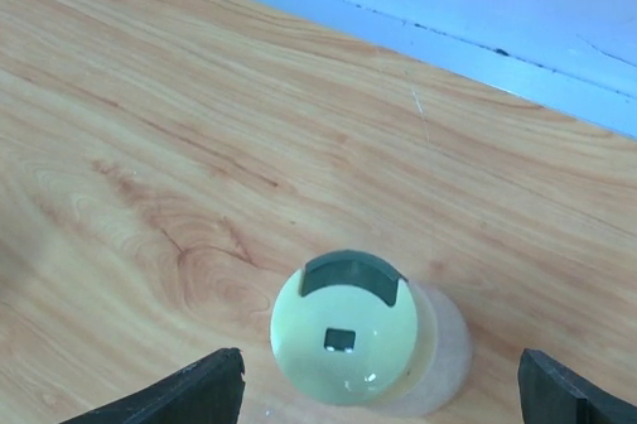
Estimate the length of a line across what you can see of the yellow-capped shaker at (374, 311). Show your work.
Actual size ≈ 4.4 cm
Edges: (358, 406), (384, 260)
Size in the image = sqrt((384 - 358)^2 + (406 - 260)^2) = 148 px
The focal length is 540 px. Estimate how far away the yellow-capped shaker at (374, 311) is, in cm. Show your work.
Distance from the camera = focal length * actual size / size in the image = 540 * 4.4 / 148 = 16.1 cm
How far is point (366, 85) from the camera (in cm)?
29.8
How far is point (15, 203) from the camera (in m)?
0.333
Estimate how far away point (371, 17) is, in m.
0.316
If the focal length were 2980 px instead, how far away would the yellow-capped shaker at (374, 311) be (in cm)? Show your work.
Distance from the camera = focal length * actual size / size in the image = 2980 * 4.4 / 148 = 88.6 cm
